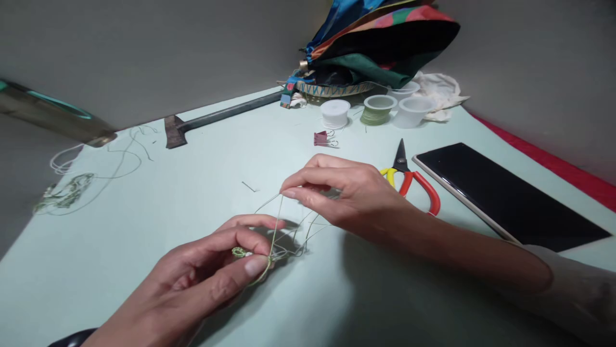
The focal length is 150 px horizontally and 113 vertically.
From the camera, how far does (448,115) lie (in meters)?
0.248

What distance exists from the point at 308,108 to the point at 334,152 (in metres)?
0.163

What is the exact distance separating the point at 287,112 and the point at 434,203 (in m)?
0.323

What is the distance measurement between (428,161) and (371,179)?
163 millimetres

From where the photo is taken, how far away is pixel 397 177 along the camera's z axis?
206 mm

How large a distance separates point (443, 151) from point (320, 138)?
174 mm

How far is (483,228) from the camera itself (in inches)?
6.44

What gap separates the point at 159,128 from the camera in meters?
0.371

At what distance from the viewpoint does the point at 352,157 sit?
23.6cm

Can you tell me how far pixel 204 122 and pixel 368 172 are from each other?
1.233 feet

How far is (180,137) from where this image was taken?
12.65 inches

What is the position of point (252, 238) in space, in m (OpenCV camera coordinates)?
(-0.038, 0.068, 0.120)

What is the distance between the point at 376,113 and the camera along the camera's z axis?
0.249 m

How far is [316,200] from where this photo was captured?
0.128 m

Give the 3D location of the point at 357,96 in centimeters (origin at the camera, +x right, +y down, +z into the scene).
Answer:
(11.1, -19.9, 29.7)

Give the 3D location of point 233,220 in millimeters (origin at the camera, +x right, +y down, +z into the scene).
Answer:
(-67, 61, 149)

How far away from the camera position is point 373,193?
10.5 cm
